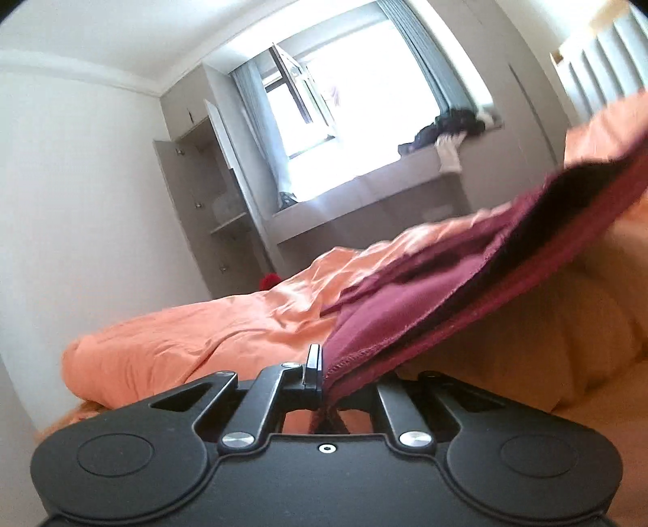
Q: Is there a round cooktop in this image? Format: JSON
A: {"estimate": false}
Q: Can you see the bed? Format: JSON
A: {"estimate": true}
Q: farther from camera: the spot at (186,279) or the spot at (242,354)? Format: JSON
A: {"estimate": "spot at (186,279)"}
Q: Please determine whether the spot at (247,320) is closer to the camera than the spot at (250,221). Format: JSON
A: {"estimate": true}
